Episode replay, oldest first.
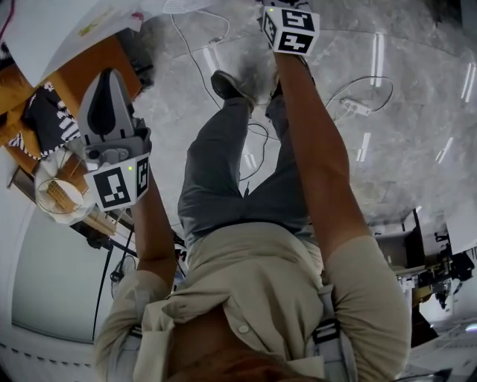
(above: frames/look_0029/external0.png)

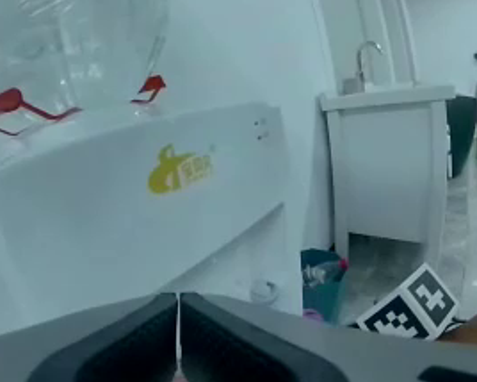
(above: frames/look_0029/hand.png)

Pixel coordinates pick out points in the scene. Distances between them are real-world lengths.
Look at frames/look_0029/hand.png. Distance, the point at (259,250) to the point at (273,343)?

8.5 in.

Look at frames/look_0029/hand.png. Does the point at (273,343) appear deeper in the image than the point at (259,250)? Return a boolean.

False

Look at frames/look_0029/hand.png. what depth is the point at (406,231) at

47.2 in.

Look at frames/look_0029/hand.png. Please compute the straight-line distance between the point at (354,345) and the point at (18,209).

5.9 in.

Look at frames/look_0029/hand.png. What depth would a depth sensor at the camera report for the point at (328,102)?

44.8 in.

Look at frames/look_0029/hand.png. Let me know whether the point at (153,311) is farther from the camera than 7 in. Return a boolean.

False

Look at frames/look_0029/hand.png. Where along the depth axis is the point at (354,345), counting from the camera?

3.0 in.

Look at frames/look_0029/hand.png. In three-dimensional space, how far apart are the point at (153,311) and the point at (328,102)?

47.4 in.

